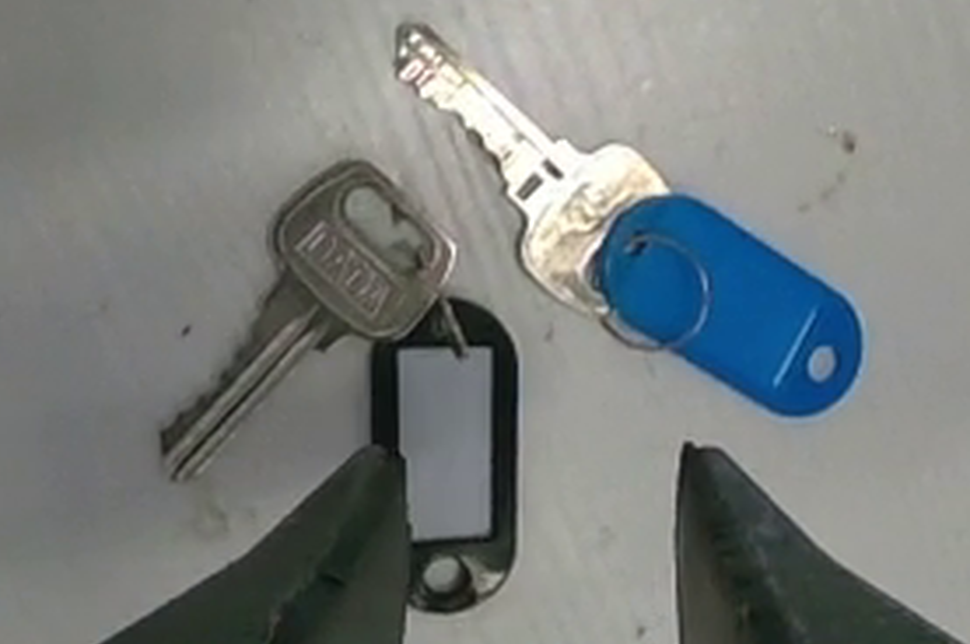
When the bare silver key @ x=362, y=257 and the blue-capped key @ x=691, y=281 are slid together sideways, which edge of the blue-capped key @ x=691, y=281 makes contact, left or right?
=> left
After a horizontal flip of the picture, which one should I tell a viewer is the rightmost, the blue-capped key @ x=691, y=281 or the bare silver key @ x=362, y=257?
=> the bare silver key
